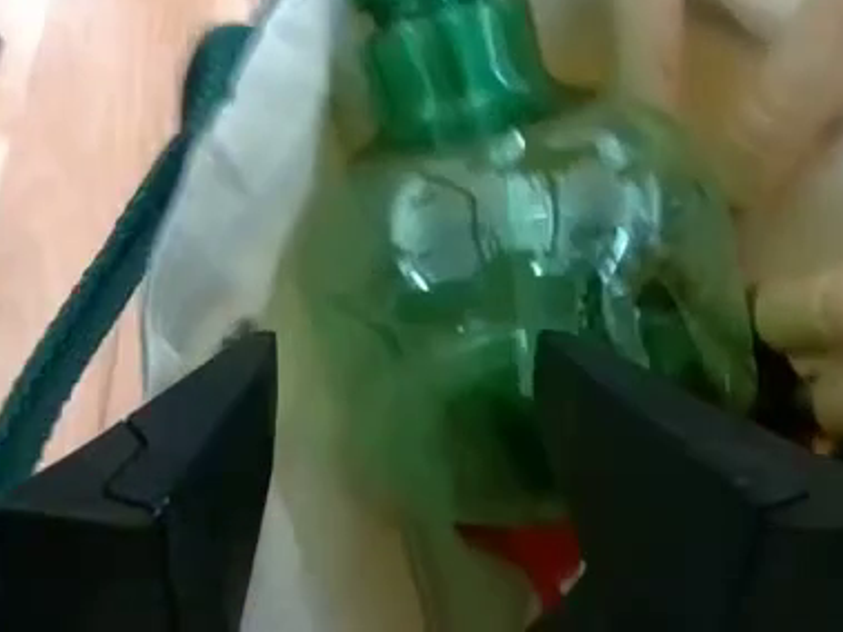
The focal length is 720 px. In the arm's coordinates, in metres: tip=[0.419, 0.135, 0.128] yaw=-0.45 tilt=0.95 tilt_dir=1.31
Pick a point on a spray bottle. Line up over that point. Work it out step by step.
Spray bottle: at (530, 254)
Going straight down, the gripper lands at: (409, 373)
Gap right in the picture: about 0.022 m
Gap up in the picture: about 0.015 m
Picture right, in the arm's axes = (cos(yaw), sin(yaw)) = (cos(-0.45), sin(-0.45)) = (0.900, -0.435)
Picture up, in the arm's axes = (-sin(yaw), cos(yaw)) = (0.435, 0.900)
Move = gap right * picture right + gap up * picture up = 0.022 * (0.900, -0.435) + 0.015 * (0.435, 0.900) = (0.026, 0.004) m
Goal = tip + move = (0.419, 0.135) + (0.026, 0.004) = (0.445, 0.139) m
Length of the move = sqrt(0.026^2 + 0.004^2) = 0.026 m
Lined up before the move (within 0.02 m)? 0.026 >= 0.02, so no
